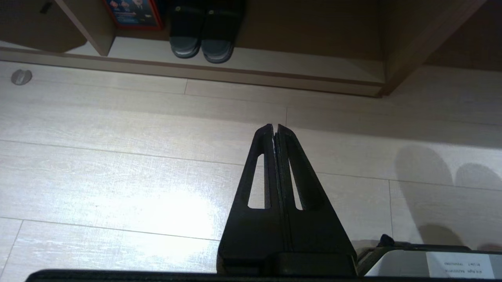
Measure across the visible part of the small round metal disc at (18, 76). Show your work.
True size ≈ 5.9 cm
Edges: (11, 76), (31, 78)
Size in pixels = √((31 − 11)² + (78 − 76)²) = 20 px
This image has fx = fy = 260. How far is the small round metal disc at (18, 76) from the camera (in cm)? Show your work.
Distance = focal length × true size / size in pixels = 260 × 5.9 / 20 = 76.7 cm
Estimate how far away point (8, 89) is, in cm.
74.7
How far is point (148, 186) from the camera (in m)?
0.67
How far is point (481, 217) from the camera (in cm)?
65.7
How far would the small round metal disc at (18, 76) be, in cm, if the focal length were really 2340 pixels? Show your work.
Distance = focal length × true size / size in pixels = 2340 × 5.9 / 20 = 690.3 cm
